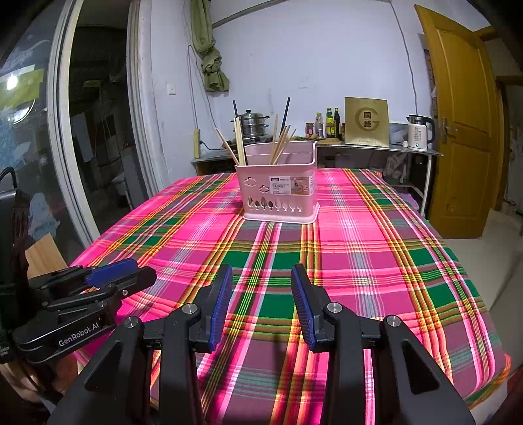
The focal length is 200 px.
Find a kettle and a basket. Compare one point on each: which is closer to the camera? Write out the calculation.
Kettle: at (418, 130), depth ≈ 88.3 cm
Basket: at (280, 192), depth ≈ 35.3 cm
Depths: 35.3 < 88.3
Closer to the camera: basket
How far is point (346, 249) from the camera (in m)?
0.28
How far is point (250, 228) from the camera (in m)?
0.37
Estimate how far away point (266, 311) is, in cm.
20.2
